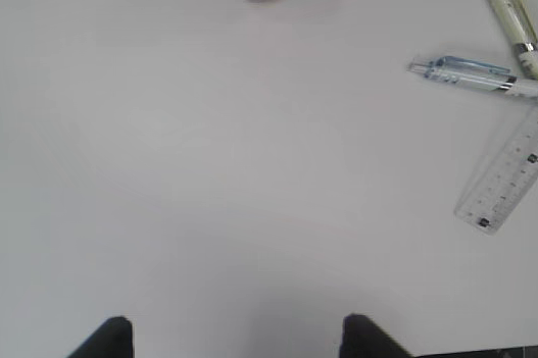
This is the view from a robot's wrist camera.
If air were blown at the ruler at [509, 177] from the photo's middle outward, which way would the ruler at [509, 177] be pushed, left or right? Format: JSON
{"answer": "right"}

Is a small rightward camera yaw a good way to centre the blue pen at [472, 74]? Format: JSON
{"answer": "yes"}

